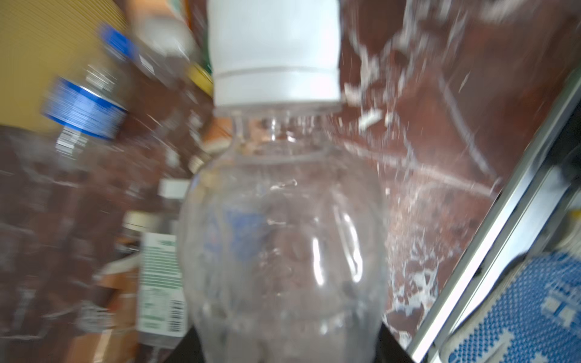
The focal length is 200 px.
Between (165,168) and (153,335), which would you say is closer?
(153,335)

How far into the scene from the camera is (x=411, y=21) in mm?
234

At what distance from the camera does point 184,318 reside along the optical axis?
7.99 inches

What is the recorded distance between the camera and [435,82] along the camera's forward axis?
227 mm

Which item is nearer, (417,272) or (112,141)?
(417,272)

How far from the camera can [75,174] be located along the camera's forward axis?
27.7 centimetres

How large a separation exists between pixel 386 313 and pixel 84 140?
0.38m

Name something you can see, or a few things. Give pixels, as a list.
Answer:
- clear bottle (283,251)

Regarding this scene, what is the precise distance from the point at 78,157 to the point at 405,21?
0.40 metres

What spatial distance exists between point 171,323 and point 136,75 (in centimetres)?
28.8

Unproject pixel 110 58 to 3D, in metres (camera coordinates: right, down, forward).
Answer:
(-0.201, -0.129, 0.230)

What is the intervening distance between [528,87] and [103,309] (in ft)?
1.59

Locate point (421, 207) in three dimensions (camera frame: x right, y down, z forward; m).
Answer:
(0.143, 0.027, 0.221)

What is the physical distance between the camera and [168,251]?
21.0 cm

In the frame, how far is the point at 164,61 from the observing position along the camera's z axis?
219 mm

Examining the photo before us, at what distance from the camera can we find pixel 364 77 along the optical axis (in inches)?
9.31

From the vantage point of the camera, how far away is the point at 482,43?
8.78 inches
